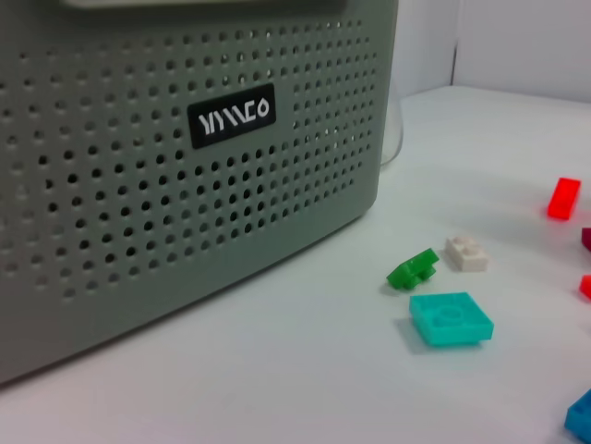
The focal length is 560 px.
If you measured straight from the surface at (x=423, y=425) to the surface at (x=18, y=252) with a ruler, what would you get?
around 7.0 in
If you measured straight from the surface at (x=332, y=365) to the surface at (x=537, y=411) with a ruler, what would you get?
around 3.5 in
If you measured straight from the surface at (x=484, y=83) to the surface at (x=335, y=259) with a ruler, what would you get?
around 26.3 in
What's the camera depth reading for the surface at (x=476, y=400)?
around 9.7 in
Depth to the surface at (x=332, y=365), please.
around 10.6 in
